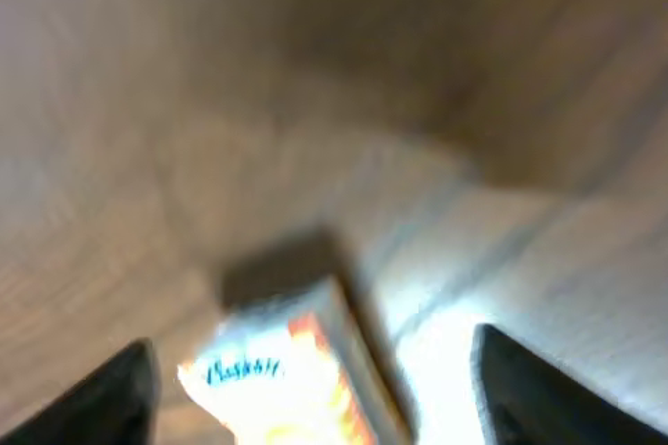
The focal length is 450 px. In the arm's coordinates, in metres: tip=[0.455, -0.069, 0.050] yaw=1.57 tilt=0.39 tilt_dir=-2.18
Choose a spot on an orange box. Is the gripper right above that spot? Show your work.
Orange box: at (279, 388)
Spot straight below the gripper: (360, 275)
Error right in the image ≈ -0.016 m
Error up in the image ≈ -0.024 m
Image right, in the arm's axes = (cos(yaw), sin(yaw)) = (cos(1.57), sin(1.57)) = (0.001, 1.000)
Image up, in the arm's axes = (-sin(yaw), cos(yaw)) = (-1.000, 0.001)
Move = error right × image right + error up × image up = -0.016 × (0.001, 1.000) + (-0.024) × (-1.000, 0.001) = (0.024, -0.016) m
Target = tip + move = (0.455, -0.069) + (0.024, -0.016) = (0.479, -0.085) m
Distance to move = √(0.024² + (-0.016)²) = 0.029 m
Lined up (within 0.02 m)? 0.029 ≥ 0.02, so no
